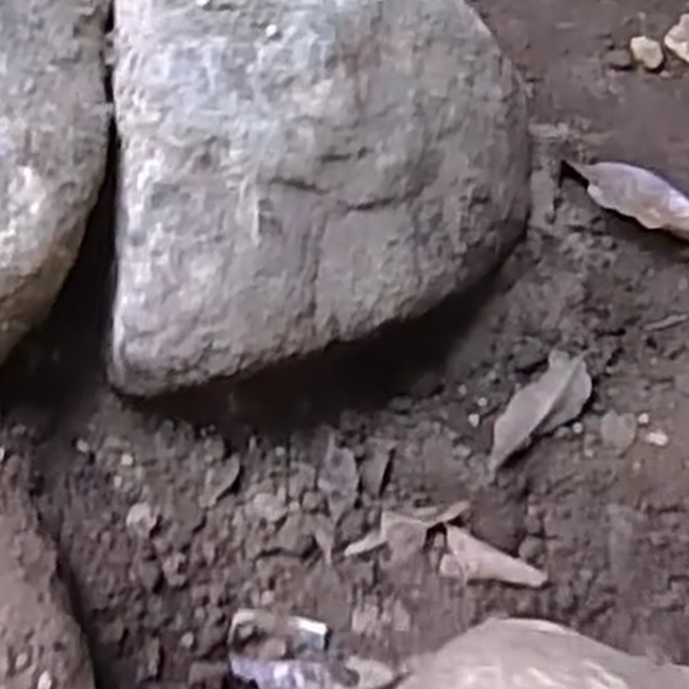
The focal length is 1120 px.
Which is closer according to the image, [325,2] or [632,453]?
[325,2]

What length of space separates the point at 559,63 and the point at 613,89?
0.04 m

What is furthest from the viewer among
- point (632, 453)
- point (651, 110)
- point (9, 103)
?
point (651, 110)

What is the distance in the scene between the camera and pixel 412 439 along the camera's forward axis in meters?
0.61

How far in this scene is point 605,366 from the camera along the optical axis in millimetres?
650

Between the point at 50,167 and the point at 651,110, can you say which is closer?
the point at 50,167

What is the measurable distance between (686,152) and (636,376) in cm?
14.7

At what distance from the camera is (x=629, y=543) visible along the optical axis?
610 millimetres

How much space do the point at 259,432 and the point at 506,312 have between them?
15.5 centimetres

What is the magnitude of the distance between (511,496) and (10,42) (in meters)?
0.35

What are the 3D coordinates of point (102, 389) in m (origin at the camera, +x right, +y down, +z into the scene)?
(-0.136, 0.024, 0.625)

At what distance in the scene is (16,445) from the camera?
58.4 centimetres

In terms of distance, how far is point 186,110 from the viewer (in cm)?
51.0

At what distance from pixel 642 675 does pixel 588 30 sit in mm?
443

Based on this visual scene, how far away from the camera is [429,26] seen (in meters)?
0.56

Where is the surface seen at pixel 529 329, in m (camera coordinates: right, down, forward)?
(0.105, -0.010, 0.642)

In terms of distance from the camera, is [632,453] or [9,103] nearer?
[9,103]

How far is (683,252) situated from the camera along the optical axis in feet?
2.09

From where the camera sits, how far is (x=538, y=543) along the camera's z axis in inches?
24.35

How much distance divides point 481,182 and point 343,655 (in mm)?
254

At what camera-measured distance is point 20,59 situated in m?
0.53

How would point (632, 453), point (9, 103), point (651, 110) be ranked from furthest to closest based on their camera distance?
point (651, 110)
point (632, 453)
point (9, 103)

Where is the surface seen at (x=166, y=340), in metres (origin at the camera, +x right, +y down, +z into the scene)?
(-0.086, -0.003, 0.538)
